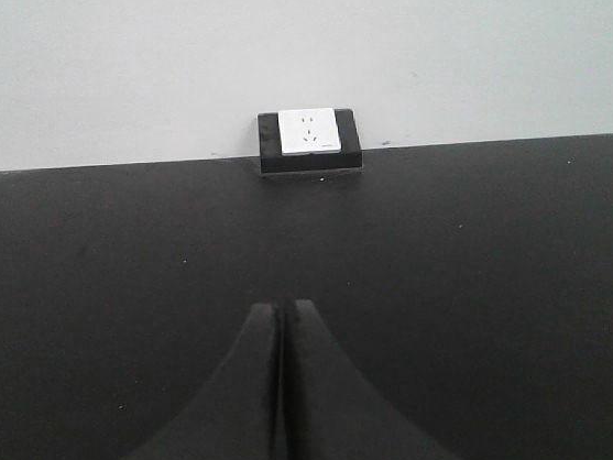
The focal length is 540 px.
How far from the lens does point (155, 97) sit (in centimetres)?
79.8

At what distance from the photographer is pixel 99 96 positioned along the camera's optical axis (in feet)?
2.585

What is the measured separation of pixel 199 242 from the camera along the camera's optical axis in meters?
0.578

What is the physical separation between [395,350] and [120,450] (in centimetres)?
19.9

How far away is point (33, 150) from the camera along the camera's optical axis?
81.0 cm

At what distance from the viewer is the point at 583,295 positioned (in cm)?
47.4

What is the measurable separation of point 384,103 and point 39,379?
0.630 m

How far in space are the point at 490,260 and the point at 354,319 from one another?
16.8cm

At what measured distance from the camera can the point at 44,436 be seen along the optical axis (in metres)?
0.339

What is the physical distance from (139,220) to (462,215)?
0.375m

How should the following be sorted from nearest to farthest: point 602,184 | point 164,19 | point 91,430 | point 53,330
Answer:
1. point 91,430
2. point 53,330
3. point 602,184
4. point 164,19

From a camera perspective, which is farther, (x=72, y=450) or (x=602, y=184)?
(x=602, y=184)

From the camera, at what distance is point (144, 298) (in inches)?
18.92

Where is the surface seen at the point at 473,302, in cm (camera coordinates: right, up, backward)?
(14.0, -6.0, -46.6)

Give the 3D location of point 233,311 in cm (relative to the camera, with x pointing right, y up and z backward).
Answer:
(-6.1, -6.9, -45.8)

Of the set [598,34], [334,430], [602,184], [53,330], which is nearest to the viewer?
[334,430]

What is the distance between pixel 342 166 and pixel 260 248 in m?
0.261

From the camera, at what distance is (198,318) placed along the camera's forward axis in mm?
451

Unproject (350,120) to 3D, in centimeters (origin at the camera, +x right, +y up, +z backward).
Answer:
(6.7, 16.5, -81.3)

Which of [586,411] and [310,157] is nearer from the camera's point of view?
[586,411]

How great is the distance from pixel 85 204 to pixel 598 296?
22.59 inches

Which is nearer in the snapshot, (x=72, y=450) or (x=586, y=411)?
(x=72, y=450)

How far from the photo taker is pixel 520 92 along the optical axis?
0.858 meters
